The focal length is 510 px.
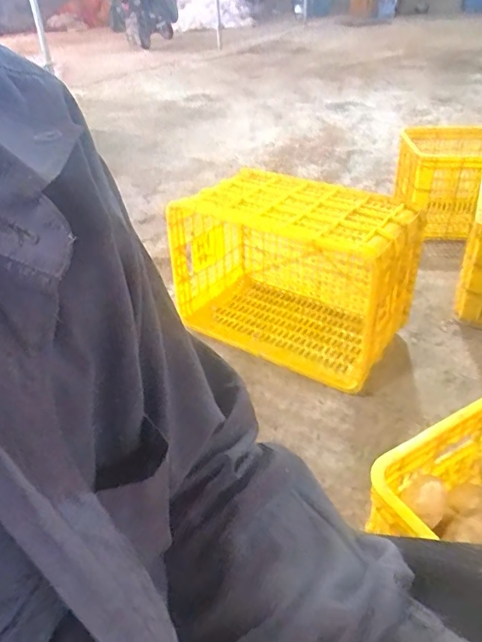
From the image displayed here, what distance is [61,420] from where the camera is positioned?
0.745 feet

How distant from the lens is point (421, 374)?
1.222 m

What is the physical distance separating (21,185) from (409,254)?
1030 millimetres

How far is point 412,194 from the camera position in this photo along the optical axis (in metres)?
1.706

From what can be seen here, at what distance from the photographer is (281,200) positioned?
3.901 feet

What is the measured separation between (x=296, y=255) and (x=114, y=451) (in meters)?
1.156

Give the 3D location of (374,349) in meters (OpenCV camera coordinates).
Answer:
(0.321, 0.067, 1.212)

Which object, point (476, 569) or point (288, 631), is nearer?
point (288, 631)

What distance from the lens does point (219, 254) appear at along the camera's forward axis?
135.1 centimetres

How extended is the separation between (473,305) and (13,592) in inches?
51.90

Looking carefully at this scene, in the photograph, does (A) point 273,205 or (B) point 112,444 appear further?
(A) point 273,205

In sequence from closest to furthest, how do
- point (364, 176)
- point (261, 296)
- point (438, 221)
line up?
point (261, 296)
point (438, 221)
point (364, 176)

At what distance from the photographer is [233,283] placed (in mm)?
1503

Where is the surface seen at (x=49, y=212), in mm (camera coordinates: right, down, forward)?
(-68, -39, 180)

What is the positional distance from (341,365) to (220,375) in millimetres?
837

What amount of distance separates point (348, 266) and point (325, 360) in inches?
10.99

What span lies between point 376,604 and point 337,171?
2550 millimetres

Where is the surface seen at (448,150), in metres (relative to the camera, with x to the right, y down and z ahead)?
(0.790, -0.648, 1.921)

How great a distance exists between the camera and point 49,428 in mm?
220

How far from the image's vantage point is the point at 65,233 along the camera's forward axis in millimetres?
182

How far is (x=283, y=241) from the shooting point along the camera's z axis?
54.73 inches

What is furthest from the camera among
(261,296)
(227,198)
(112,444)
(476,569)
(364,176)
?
(364,176)

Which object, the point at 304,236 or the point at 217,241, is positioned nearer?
the point at 304,236
